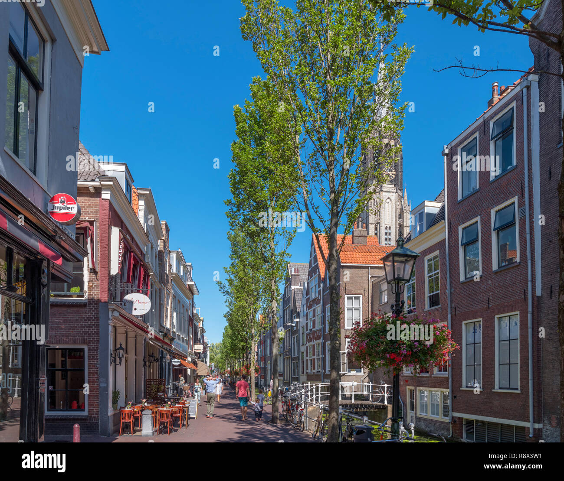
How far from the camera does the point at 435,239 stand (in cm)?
2428

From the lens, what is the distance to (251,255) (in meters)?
29.7

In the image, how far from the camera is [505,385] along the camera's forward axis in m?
17.4

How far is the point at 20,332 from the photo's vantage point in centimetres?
898

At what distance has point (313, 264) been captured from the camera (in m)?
48.8

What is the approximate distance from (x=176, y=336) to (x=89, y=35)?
118 feet

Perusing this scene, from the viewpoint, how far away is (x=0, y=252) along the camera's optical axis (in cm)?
816

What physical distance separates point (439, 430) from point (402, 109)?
15.0 meters

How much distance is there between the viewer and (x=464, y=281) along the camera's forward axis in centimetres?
2080

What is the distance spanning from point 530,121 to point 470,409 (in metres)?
10.5

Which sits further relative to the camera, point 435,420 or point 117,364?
point 435,420

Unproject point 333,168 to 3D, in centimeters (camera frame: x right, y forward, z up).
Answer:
(139, 1427, 193)

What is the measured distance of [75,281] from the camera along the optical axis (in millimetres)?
17844

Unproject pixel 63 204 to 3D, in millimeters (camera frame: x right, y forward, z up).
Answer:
(-4260, 10391, 708)

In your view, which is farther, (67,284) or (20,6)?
(67,284)

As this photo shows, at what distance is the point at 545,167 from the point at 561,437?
12.4m

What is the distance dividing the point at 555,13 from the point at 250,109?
525 inches

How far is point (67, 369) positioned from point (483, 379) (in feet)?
47.1

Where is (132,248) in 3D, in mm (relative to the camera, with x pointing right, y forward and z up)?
(-6526, 23219, -350)

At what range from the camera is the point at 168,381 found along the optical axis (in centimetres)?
4212
